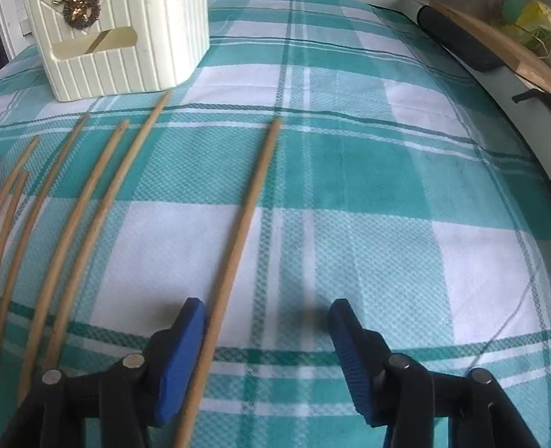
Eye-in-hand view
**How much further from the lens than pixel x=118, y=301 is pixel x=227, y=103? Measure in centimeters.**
approx. 9.2 cm

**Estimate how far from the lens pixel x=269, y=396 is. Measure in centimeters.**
approx. 10.3 cm

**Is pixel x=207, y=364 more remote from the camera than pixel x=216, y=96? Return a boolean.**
false

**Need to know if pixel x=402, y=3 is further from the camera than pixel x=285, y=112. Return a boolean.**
true

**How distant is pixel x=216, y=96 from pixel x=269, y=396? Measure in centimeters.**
approx. 21.4 cm

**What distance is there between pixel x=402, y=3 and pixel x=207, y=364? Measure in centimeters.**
approx. 72.9 cm

